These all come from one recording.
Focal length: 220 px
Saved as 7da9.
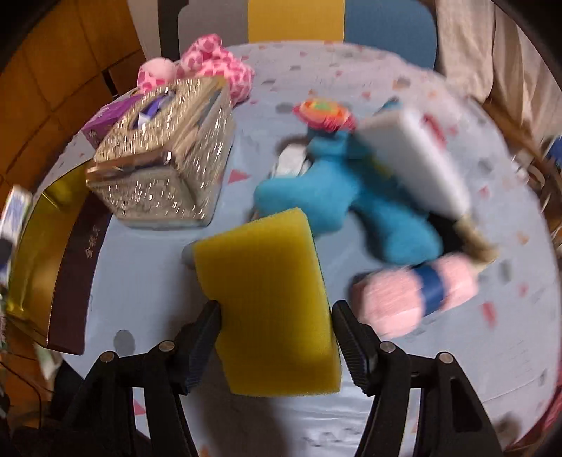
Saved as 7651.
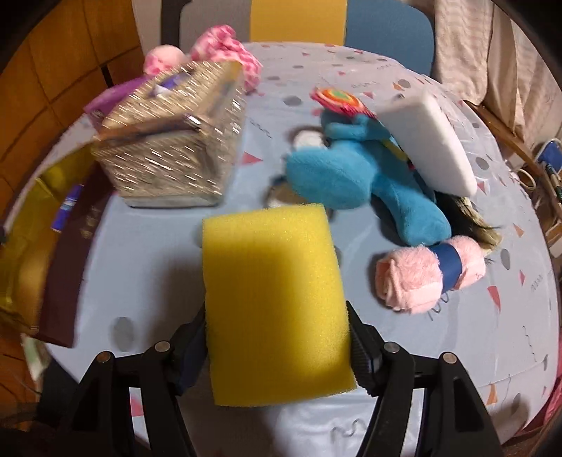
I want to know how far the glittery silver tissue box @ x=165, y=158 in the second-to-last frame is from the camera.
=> 13.4 centimeters
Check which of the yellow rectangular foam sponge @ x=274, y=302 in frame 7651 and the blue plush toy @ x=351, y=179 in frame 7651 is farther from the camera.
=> the blue plush toy
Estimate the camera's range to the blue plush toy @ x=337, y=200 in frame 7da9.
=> 14.3 centimeters
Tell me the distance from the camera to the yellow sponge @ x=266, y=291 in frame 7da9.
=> 9.9 centimeters
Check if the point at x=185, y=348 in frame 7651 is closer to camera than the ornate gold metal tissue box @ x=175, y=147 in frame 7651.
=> yes
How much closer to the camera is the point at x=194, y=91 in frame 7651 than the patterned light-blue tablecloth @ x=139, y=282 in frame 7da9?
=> 6.7 centimeters
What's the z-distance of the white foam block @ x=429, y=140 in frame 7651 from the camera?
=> 11.9 centimeters
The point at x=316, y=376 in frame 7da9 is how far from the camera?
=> 9.1 centimeters
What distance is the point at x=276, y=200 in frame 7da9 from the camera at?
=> 14.2 centimeters
